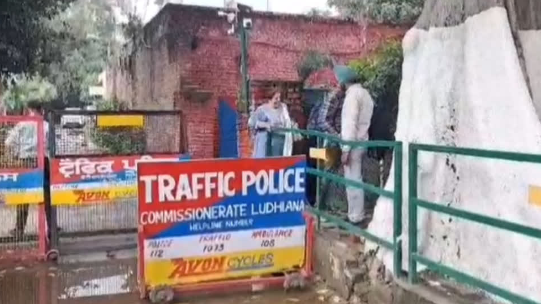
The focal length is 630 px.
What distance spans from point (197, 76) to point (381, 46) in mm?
4593

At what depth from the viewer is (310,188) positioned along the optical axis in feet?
24.8

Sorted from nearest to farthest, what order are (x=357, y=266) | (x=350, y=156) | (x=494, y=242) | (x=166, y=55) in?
1. (x=494, y=242)
2. (x=357, y=266)
3. (x=350, y=156)
4. (x=166, y=55)

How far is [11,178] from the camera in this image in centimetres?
670

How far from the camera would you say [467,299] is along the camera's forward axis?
429cm

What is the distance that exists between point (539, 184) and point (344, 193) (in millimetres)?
2979

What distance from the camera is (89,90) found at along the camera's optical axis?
108ft

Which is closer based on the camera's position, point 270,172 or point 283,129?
point 270,172

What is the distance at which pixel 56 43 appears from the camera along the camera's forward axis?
1577 cm

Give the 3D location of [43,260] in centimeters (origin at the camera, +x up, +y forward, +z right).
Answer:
(-115, 683, -241)

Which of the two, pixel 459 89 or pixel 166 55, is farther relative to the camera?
pixel 166 55

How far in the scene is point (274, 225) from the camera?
18.6 feet

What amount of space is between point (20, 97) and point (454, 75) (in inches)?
1090

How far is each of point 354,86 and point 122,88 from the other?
1578 cm

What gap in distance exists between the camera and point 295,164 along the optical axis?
5.75 meters

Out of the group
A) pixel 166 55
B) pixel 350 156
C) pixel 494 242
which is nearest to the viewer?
pixel 494 242

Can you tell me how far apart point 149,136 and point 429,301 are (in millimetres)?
4397

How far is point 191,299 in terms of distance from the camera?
5.50m

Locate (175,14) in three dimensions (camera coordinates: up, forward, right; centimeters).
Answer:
(292, 1345, -201)

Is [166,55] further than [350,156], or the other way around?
[166,55]

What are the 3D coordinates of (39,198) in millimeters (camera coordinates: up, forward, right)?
(-489, 6815, -2454)

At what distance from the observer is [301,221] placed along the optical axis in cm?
580

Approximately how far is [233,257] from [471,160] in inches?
85.6
